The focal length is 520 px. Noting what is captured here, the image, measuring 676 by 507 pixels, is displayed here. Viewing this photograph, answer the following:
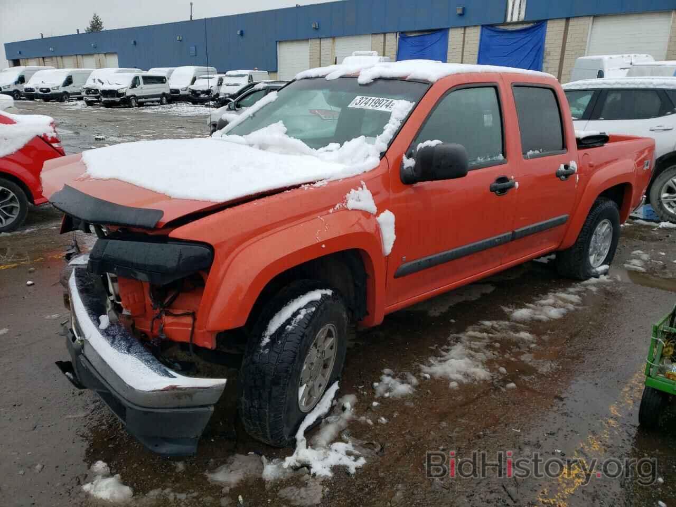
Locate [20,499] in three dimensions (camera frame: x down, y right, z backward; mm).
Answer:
(1065, -1373, -2234)

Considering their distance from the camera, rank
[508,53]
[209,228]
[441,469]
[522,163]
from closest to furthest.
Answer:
[209,228]
[441,469]
[522,163]
[508,53]

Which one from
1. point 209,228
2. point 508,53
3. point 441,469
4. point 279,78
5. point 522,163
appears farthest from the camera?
point 279,78

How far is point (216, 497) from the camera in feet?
7.48

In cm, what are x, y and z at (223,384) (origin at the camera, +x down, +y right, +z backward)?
(53, -46, -208)

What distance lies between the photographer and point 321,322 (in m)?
2.49

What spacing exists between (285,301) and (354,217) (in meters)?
0.55

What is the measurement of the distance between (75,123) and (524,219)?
18.9m

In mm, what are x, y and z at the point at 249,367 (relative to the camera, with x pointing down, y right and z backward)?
(514, -402, -2336)

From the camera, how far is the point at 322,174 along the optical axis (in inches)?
103

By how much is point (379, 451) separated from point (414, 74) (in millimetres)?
2224

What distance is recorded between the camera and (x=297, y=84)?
12.5 ft

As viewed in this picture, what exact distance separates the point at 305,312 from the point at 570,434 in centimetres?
161

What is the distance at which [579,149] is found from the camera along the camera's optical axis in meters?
4.55

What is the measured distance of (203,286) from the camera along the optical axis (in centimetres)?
228

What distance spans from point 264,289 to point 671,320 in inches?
88.6

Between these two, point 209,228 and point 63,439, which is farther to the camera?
point 63,439

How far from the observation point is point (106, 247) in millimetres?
2174

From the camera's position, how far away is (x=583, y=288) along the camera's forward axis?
4848 millimetres

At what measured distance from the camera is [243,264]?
214 cm

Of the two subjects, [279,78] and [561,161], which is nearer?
[561,161]

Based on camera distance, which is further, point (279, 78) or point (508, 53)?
point (279, 78)

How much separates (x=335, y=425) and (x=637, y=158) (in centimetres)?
414
